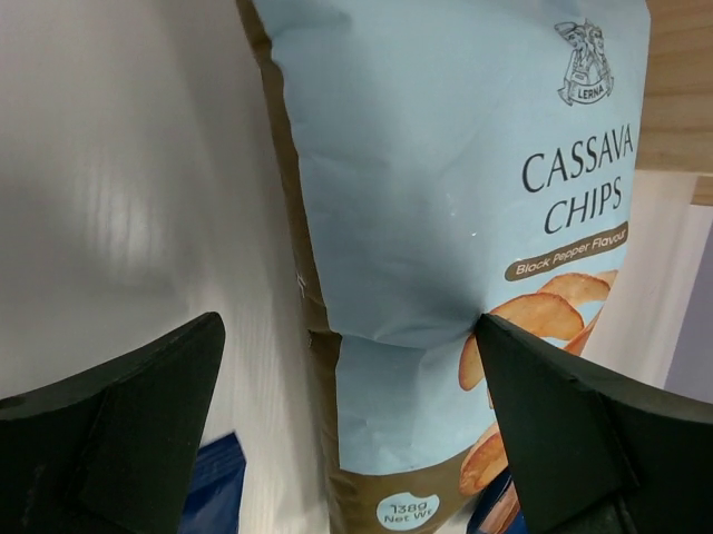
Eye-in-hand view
Does the direction the gripper faces take it within 3.2 centimeters of the bag @ column 457, row 136?
=> no
Along the gripper's forward direction, how far do the fingertips have left to the bag @ column 457, row 136?
=> 1.9 centimeters
